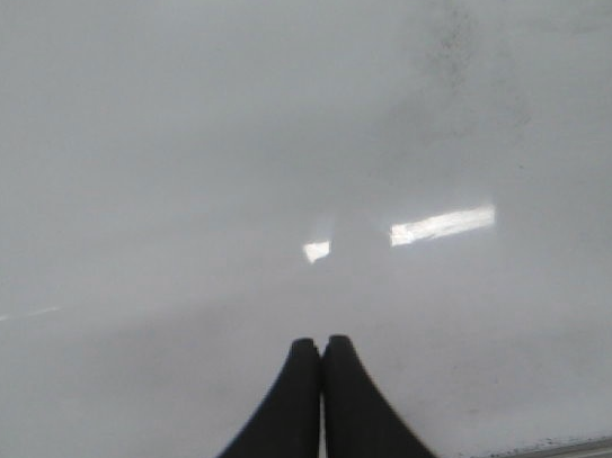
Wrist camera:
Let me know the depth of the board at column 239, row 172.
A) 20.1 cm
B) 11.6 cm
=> A
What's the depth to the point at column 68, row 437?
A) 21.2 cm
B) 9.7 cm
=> A
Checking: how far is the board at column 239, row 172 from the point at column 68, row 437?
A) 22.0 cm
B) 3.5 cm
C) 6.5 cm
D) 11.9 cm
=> D
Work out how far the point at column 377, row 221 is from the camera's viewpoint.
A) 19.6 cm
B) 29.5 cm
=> A
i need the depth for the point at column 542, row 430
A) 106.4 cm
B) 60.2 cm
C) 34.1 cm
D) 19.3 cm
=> D
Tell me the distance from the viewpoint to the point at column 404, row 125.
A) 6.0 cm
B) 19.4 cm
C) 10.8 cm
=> B
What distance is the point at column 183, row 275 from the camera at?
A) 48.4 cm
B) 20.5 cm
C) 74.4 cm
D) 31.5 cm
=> B
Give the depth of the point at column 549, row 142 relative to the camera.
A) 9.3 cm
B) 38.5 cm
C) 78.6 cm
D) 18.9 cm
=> D
